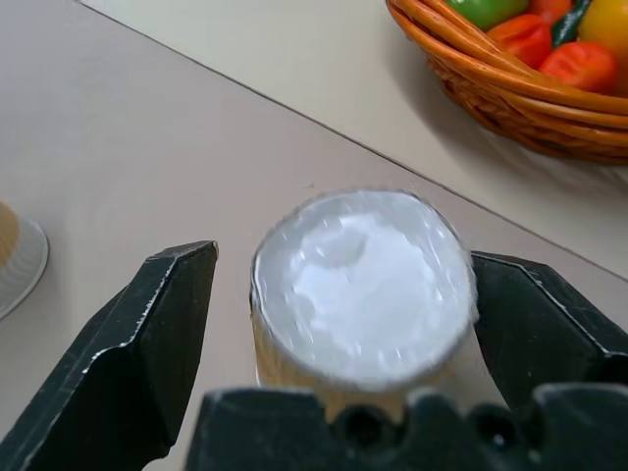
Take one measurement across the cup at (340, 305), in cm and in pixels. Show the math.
Real span ≈ 5.0 cm
Edge pixels: (251, 307), (474, 304)
Span in pixels = √((474 − 251)² + (307 − 304)²) = 223 px
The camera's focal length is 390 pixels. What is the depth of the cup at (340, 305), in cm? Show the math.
Distance = focal length × real span / span in pixels = 390 × 5.0 / 223 = 8.7 cm
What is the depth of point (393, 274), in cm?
8.9
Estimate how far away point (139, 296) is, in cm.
6.6
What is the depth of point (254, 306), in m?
0.09
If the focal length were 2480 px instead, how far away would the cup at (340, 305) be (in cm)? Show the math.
Distance = focal length × real span / span in pixels = 2480 × 5.0 / 223 = 55.6 cm
